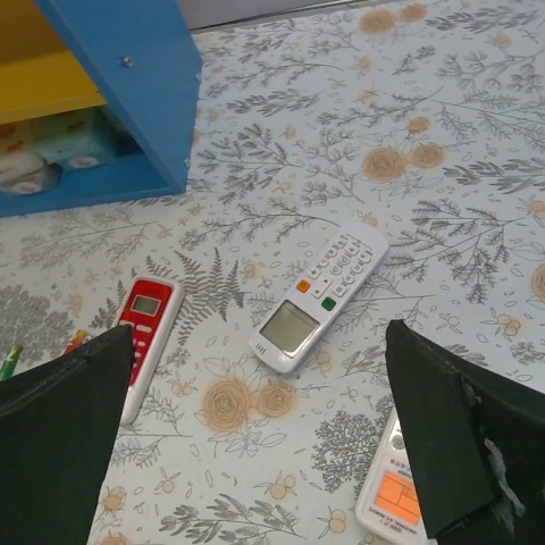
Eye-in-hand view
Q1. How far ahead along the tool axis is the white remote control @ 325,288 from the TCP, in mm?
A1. 146 mm or so.

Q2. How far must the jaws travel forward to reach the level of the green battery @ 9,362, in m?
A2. 0.130 m forward.

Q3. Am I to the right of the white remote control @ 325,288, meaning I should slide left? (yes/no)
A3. no

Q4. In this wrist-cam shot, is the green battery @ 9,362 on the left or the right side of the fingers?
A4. For the green battery @ 9,362, it's left.

